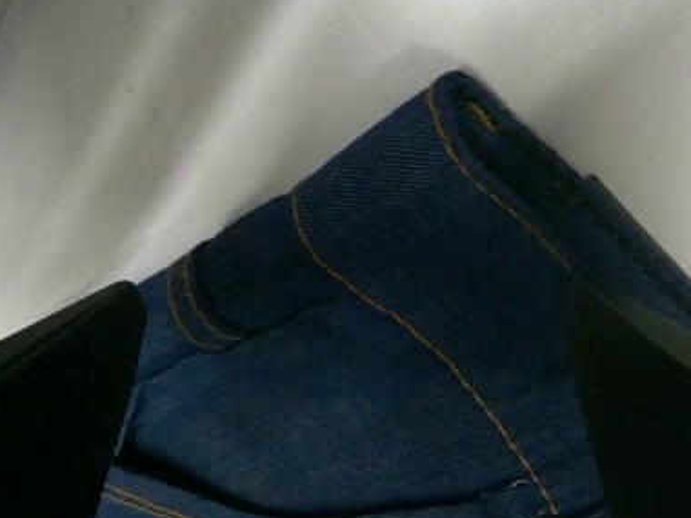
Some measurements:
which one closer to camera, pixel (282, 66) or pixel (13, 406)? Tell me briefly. Pixel (13, 406), I think.
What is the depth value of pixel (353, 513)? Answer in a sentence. Its depth is about 19.4 centimeters.
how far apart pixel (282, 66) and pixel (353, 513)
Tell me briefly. Best guess: 11.7 centimeters.
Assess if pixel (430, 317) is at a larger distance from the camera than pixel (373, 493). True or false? false
